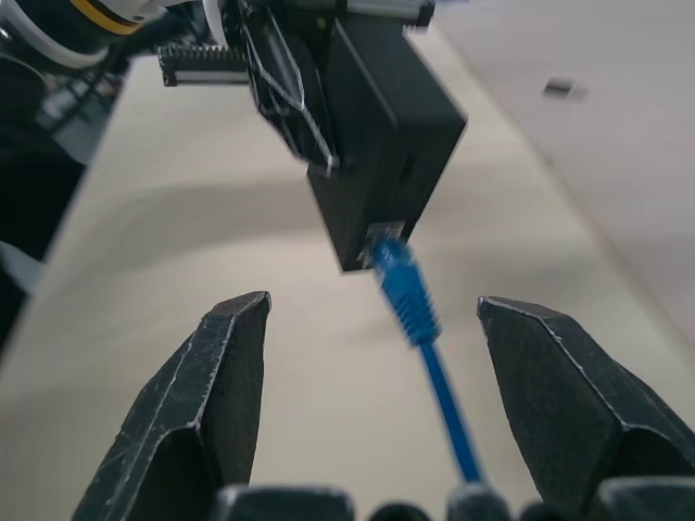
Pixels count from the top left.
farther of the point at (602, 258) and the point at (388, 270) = point at (602, 258)
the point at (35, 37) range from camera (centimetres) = 22.6
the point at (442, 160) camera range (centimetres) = 10.6
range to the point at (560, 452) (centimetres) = 7.0
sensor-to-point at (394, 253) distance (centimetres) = 11.4
